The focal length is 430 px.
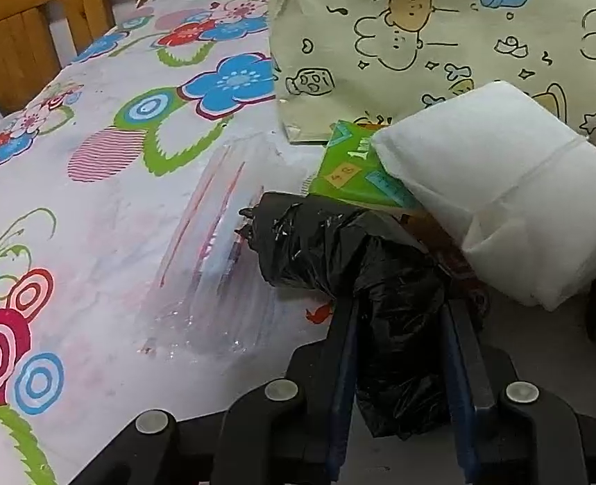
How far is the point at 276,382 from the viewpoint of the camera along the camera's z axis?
8.3 cm

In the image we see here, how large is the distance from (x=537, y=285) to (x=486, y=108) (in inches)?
2.92

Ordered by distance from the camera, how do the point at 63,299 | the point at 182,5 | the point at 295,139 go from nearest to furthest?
the point at 63,299, the point at 295,139, the point at 182,5

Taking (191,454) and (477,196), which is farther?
(477,196)

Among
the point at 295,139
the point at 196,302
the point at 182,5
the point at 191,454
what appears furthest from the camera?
the point at 182,5

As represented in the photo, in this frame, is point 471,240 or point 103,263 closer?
point 471,240

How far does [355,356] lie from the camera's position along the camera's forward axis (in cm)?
9.7

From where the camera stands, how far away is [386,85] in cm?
18.4

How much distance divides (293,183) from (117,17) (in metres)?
0.684

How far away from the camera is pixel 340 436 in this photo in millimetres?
77

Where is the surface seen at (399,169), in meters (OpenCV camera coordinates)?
(0.036, -0.026, 0.146)

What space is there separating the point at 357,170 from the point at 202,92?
167mm

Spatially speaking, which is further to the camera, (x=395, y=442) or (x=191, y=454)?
(x=395, y=442)

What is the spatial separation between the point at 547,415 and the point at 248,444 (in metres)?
0.053

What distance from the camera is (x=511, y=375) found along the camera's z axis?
0.256ft

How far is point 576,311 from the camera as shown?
0.134m

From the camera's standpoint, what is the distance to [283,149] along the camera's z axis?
0.734 ft

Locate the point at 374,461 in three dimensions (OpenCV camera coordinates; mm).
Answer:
(20, 66, 116)

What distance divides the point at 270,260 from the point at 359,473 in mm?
71

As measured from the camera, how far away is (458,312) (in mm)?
100

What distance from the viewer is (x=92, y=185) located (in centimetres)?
22.6

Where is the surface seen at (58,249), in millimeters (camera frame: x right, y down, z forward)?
(-124, 7, 195)

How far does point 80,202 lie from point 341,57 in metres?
0.159
